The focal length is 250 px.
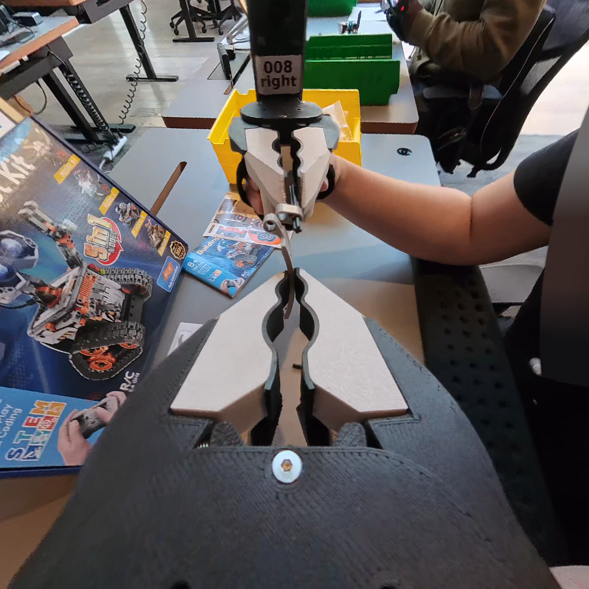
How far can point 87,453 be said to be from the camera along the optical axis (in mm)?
255

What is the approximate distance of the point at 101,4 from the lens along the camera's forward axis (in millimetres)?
1672

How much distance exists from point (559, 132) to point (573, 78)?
100.2 cm

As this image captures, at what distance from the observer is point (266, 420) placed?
29.8 cm

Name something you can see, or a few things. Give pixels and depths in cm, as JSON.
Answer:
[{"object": "thin curved grey beam", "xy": [287, 255], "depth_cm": 13.5}, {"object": "sticker sheet", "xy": [239, 227], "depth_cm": 47.7}, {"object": "yellow bin", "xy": [349, 149], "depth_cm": 44.6}, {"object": "small grey connector", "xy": [288, 211], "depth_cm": 13.4}, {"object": "booklet", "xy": [223, 266], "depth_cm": 42.6}, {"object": "grey table", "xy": [366, 248], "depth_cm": 44.2}]

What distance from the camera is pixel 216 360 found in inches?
3.10

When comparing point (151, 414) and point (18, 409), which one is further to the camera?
point (18, 409)

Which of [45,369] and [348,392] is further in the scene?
[45,369]

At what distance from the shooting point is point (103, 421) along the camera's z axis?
0.891 feet

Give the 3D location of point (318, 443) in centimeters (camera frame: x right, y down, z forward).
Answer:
(2.8, 17.5, 29.0)

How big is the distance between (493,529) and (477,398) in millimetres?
313

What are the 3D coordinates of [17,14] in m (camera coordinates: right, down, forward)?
(-1.555, -1.572, 1.388)

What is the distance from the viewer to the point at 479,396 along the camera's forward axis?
0.291 m

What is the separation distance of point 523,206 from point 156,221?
0.478 m

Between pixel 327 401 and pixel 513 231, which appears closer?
pixel 327 401

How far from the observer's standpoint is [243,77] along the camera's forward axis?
86.2 cm

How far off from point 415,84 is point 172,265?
1.074 metres

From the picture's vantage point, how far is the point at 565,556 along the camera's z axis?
0.724 ft
